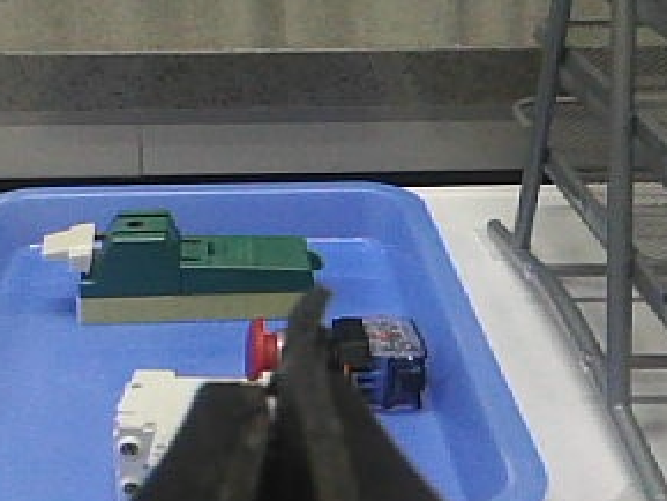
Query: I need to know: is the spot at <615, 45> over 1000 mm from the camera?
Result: nope
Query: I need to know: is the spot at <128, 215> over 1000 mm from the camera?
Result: nope
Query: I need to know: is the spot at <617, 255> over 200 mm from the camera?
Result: yep
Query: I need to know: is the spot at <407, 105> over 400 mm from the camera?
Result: yep
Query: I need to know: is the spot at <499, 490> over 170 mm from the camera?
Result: yep
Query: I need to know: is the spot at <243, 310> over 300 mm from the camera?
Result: yep
